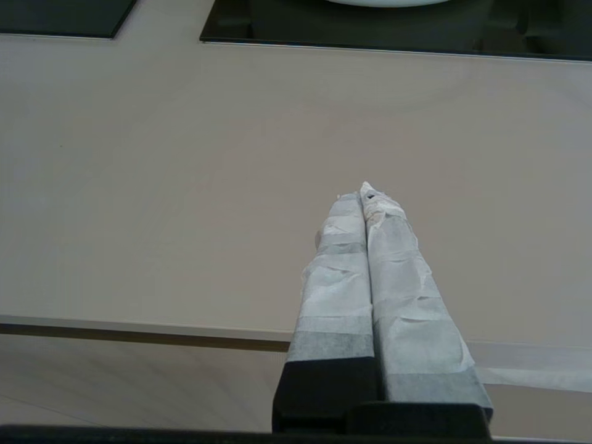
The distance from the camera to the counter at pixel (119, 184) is 290 millimetres.
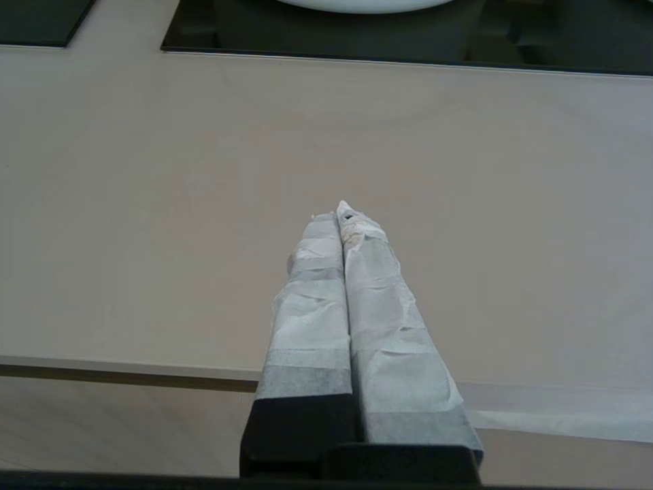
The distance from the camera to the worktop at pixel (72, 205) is 272 millimetres.
